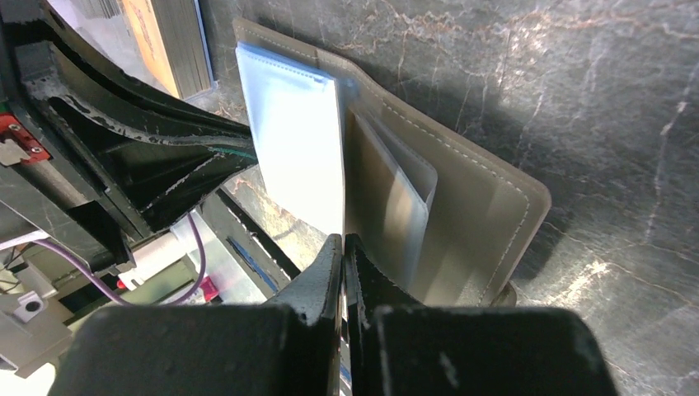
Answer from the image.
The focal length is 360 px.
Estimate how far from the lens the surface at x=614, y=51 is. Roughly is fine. Approx. 73 mm
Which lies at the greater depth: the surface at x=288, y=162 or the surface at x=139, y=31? The surface at x=139, y=31
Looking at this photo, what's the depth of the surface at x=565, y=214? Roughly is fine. Approx. 98 mm
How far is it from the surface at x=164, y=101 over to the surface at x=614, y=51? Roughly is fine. Approx. 168 mm
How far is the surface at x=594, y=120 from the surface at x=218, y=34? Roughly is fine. Approx. 194 mm
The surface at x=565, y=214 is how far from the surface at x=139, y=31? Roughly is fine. Approx. 250 mm
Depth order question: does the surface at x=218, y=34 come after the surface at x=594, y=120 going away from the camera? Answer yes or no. Yes
